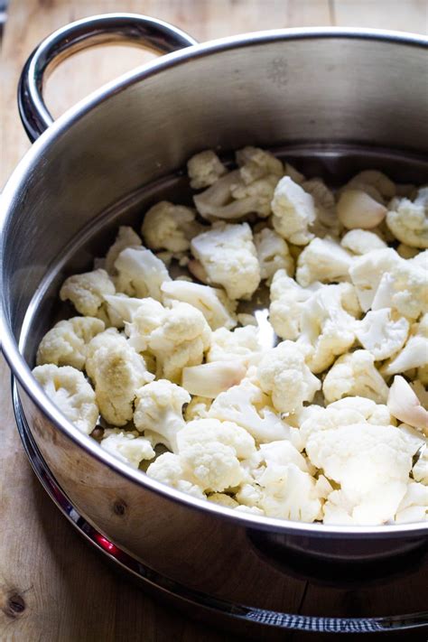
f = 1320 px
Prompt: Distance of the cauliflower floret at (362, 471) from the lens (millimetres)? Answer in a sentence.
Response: By my estimate, the cauliflower floret at (362, 471) is 522 mm from the camera.

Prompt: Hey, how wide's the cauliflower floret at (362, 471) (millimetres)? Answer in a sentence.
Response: The true width of the cauliflower floret at (362, 471) is 41 mm.

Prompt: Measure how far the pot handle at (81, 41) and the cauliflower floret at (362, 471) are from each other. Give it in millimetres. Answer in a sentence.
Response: The straight-line distance between the pot handle at (81, 41) and the cauliflower floret at (362, 471) is 235 mm.

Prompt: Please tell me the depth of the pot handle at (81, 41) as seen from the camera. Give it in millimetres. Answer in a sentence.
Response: Looking through the camera, the pot handle at (81, 41) is about 601 mm away.

